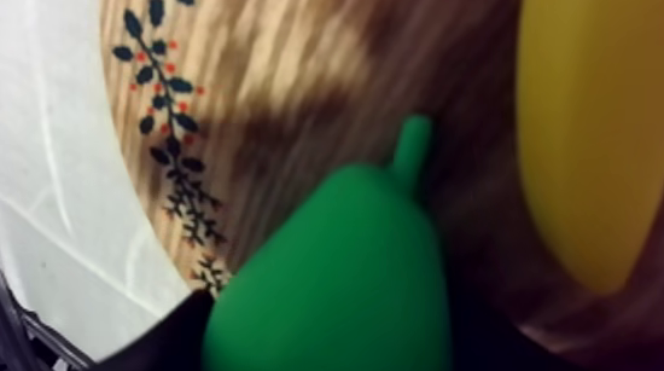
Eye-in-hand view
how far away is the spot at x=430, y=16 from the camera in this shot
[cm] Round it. 10 cm, roughly.
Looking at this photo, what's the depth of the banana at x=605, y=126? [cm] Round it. 6 cm.
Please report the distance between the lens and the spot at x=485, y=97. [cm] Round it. The spot at x=485, y=97 sits about 10 cm away.
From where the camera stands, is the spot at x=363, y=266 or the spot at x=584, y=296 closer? That would be the spot at x=363, y=266.
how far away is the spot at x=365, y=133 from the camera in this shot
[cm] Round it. Somewhere near 12 cm.
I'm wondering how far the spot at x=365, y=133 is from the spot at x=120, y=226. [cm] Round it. Just about 13 cm.
